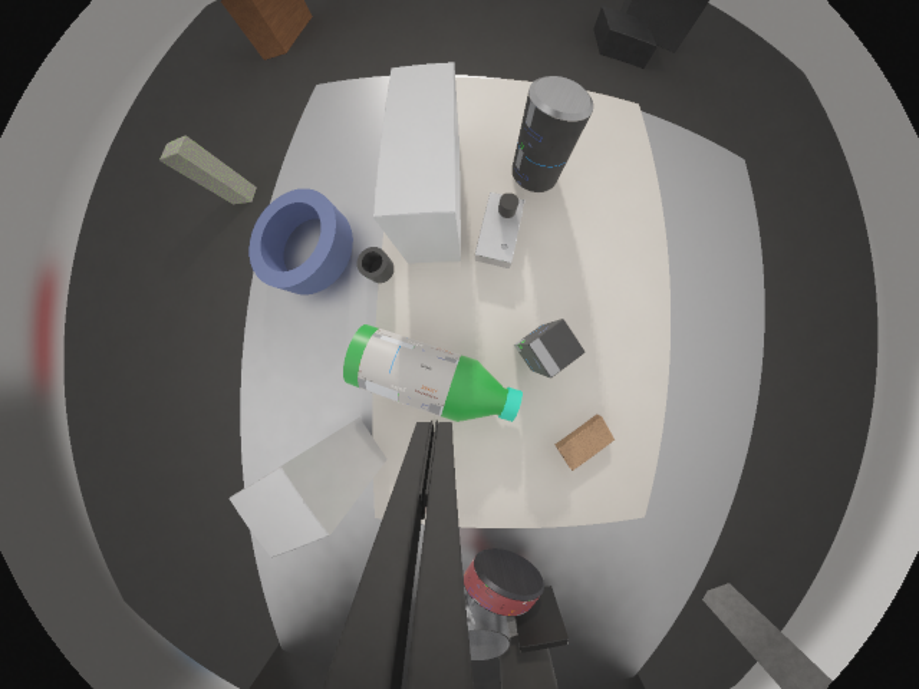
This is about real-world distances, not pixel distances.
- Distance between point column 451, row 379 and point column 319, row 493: 13.6 centimetres
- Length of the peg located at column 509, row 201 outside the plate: 2.1 centimetres
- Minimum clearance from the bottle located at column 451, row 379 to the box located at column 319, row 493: 3.8 centimetres
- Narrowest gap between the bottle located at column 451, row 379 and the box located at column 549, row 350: 2.2 centimetres
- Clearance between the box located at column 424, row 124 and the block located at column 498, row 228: 1.4 centimetres
